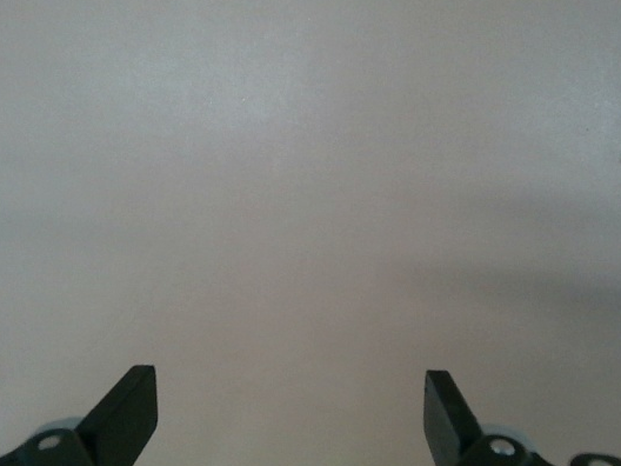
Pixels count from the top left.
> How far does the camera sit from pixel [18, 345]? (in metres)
Depth: 0.682 m.
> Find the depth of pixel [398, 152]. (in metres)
0.551 m from the camera.
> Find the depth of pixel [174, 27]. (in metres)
The camera is 0.556 m from pixel [174, 27].
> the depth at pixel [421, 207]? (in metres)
Close to 0.561 m.
